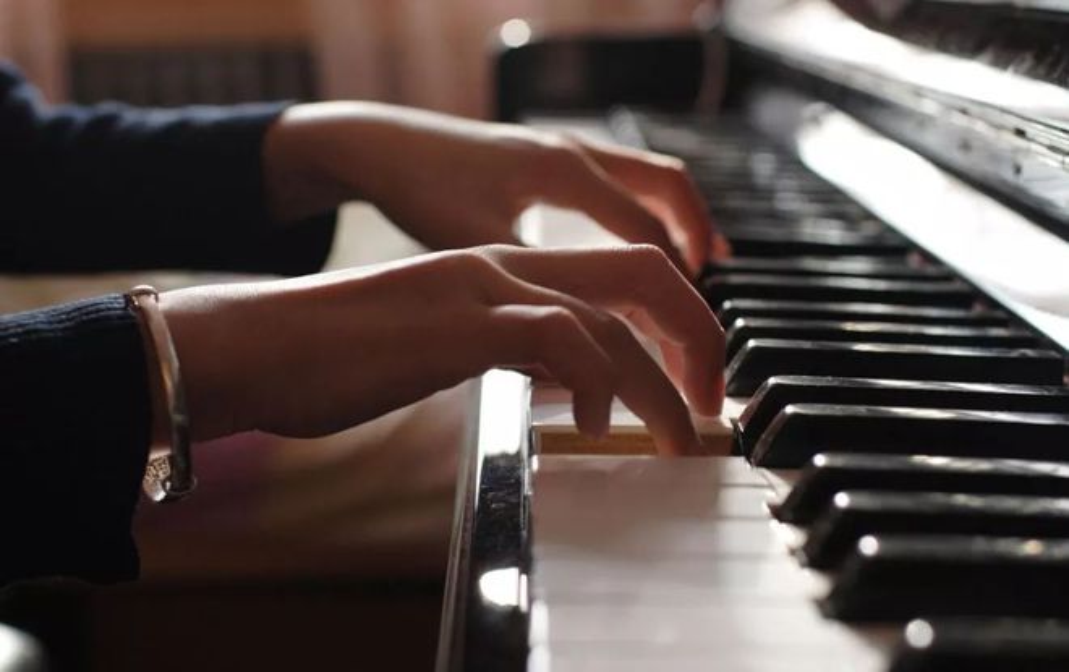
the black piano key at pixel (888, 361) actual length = 8.3 centimeters.
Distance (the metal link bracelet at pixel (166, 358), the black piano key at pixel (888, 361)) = 17.9 centimeters.
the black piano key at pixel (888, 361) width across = 0.8 centimeters.
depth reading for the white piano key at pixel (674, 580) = 40.9 centimeters.
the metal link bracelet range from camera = 46.3 centimeters.
